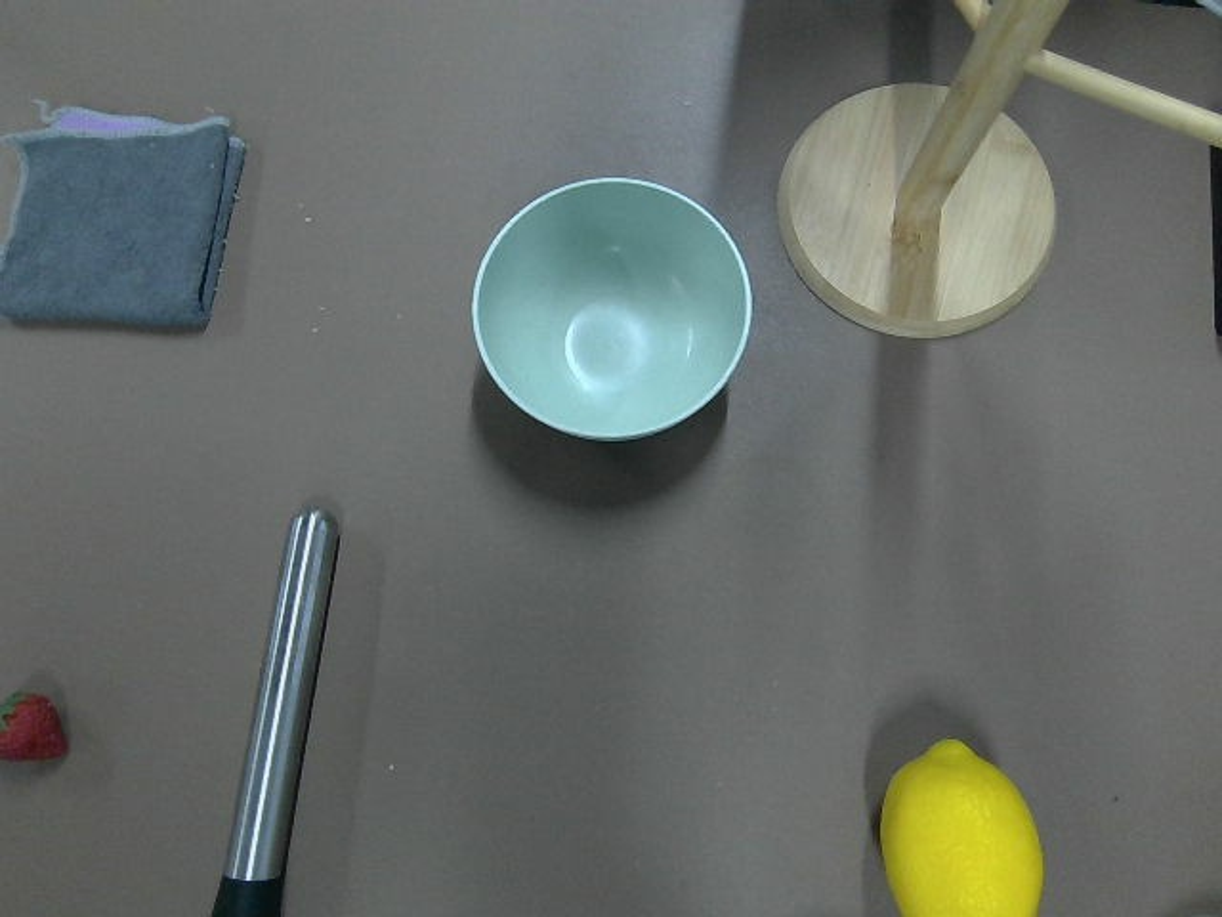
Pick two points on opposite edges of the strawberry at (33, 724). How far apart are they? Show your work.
Physical size: about 3.0 cm
Endpoints: (33, 694), (33, 759)
Size in pixels = 759 - 694 = 65 px
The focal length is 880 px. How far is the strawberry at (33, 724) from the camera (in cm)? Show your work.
Distance from the camera = focal length * physical size / size in pixels = 880 * 3.0 / 65 = 40.6 cm
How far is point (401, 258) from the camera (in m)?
0.49
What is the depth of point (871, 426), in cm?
46.2
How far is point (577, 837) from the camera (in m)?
0.42
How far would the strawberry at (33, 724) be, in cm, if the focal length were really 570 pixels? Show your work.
Distance from the camera = focal length * physical size / size in pixels = 570 * 3.0 / 65 = 26.3 cm
